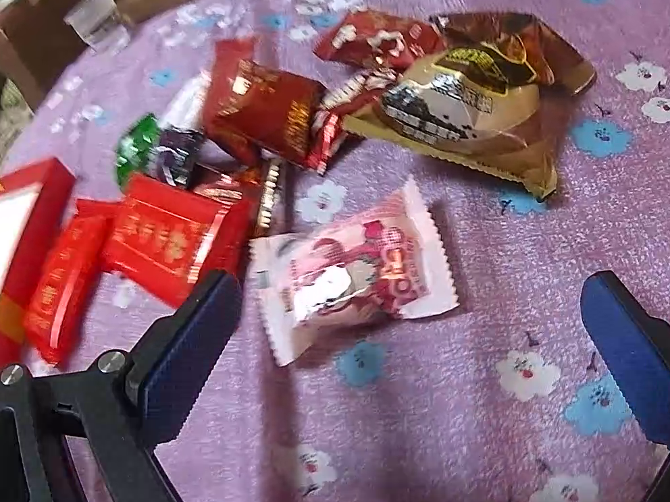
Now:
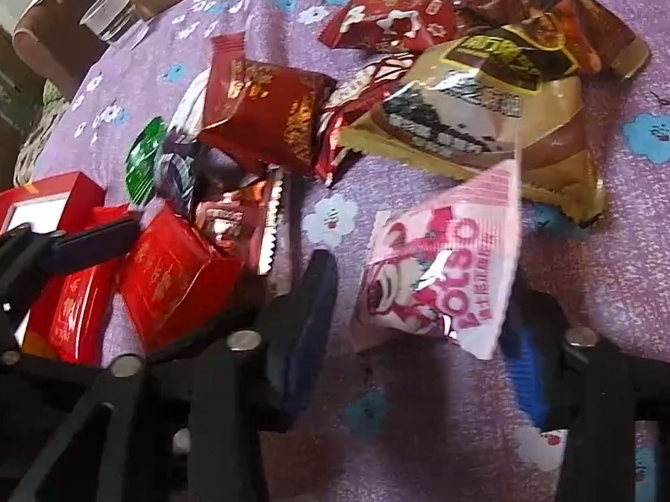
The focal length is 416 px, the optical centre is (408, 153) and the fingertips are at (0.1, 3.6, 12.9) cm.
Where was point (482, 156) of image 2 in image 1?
[460, 142]
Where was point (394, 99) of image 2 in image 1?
[391, 94]
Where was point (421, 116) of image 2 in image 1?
[413, 108]
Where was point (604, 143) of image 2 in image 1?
[557, 142]
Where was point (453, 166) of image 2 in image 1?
[436, 151]
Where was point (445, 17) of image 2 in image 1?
[425, 40]
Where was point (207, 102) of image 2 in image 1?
[209, 97]
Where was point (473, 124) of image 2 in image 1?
[455, 115]
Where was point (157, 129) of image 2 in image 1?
[150, 124]
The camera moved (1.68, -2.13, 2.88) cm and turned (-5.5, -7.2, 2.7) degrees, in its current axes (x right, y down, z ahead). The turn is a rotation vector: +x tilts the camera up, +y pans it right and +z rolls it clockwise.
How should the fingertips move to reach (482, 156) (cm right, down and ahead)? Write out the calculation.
Match in image 1: (460, 142)
Lens distortion: small
Without the rotation = (460, 142) rotated by (5.5, 7.2, -2.7) degrees = (513, 97)
Parallax in y = 97 − 156 = -59 px
Pixels from centre = 97 − 153 = -56 px
Depth = (focal length × move down − pixels from centre × move ahead) / parallax = (416 × (-2.13) − (-56) × 2.88) / (-59) = (-886.08 − (-161.28)) / (-59) = -724.8 / (-59) = 12.3 cm
Right of the camera = (x − centre x) × depth / focal length = (482 − 408) × 12.3 / 416 = 2.2 cm
Down from the camera = (y − centre y) × depth / focal length = (156 − 153) × 12.3 / 416 = 0.1 cm
From the fingertips = (right, down, depth) − fingertips = (2.2, 0.1, 12.3) − (0.1, 3.6, 12.9) = (2.1, -3.5, -0.6) cm
Between the fingers? no
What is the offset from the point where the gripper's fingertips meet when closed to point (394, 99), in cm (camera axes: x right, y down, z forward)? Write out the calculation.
Match in image 1: (391, 94)
Lens distortion: small
Without the rotation = (391, 94) rotated by (5.5, 7.2, -2.7) degrees = (440, 52)
Parallax in y = 52 − 99 = -47 px
Pixels from centre = 52 − 153 = -101 px
Depth = (focal length × move down − pixels from centre × move ahead) / parallax = (416 × (-2.13) − (-101) × 2.88) / (-47) = (-886.08 − (-290.88)) / (-47) = -595.2 / (-47) = 12.7 cm
Right of the camera = (x − centre x) × depth / focal length = (394 − 408) × 12.7 / 416 = -0.4 cm
Down from the camera = (y − centre y) × depth / focal length = (99 − 153) × 12.7 / 416 = -1.6 cm
From the fingertips = (right, down, depth) − fingertips = (-0.4, -1.6, 12.7) − (0.1, 3.6, 12.9) = (-0.5, -5.2, -0.2) cm
Between the fingers? no
